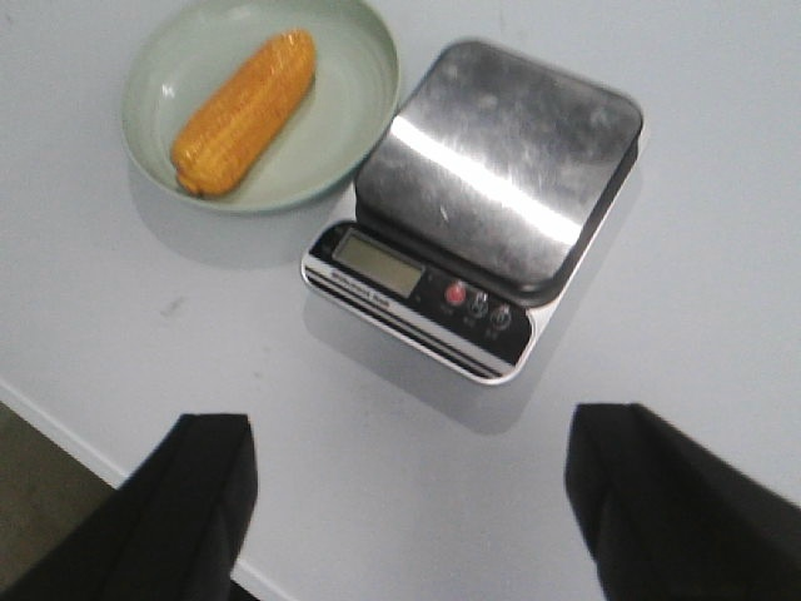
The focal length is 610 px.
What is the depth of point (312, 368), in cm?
36.8
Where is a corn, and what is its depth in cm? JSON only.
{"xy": [223, 138], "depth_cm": 39.7}
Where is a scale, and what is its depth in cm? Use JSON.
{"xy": [463, 232], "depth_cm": 35.3}
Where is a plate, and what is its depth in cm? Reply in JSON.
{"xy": [193, 53], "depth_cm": 47.3}
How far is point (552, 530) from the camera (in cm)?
31.6
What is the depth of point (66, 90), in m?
0.490
